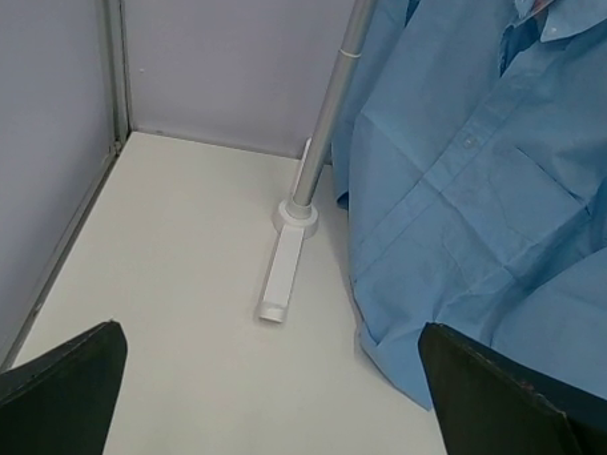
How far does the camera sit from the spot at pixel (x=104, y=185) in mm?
712mm
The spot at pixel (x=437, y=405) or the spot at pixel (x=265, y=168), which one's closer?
the spot at pixel (x=437, y=405)
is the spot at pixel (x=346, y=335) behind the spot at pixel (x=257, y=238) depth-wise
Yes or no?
no
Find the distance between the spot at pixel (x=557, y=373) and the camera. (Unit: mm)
456mm
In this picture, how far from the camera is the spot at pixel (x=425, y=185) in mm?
590mm
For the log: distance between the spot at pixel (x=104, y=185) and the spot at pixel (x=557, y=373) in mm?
591mm
